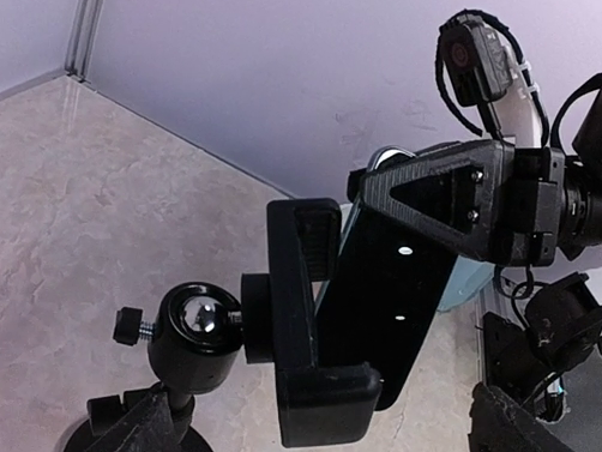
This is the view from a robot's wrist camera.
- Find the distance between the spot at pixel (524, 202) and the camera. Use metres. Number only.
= 0.198
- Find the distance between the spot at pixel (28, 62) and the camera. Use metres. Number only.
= 0.512
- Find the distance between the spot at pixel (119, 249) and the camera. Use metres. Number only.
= 0.382
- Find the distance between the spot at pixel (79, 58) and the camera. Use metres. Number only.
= 0.607
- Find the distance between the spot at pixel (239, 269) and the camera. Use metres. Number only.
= 0.432
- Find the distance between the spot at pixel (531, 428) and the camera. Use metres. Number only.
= 0.069
